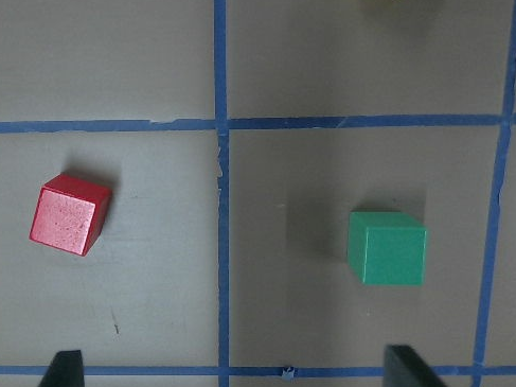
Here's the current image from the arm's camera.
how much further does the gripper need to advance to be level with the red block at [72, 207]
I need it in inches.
9.4 inches
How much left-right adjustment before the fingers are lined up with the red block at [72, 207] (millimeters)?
110 millimeters to the left
